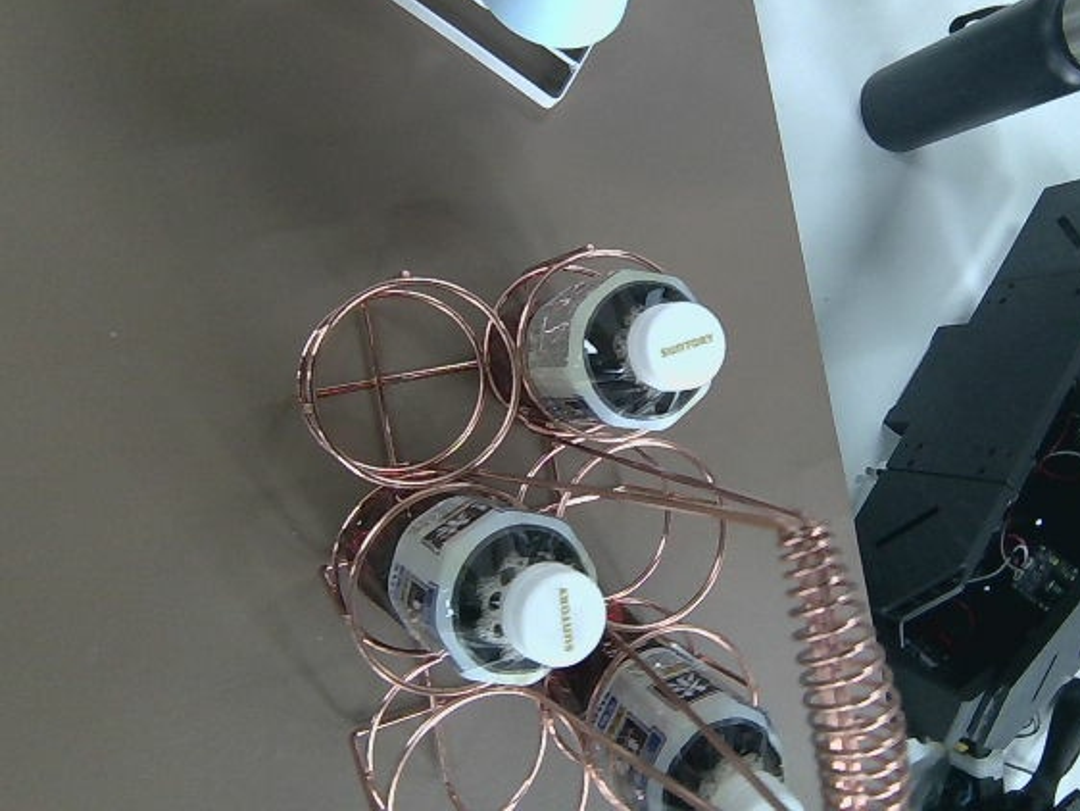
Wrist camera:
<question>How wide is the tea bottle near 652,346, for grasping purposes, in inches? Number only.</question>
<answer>3</answer>
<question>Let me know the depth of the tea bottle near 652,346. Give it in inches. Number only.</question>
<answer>14</answer>
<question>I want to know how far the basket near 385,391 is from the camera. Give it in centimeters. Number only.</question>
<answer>47</answer>
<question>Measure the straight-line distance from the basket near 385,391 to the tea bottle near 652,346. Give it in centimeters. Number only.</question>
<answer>18</answer>
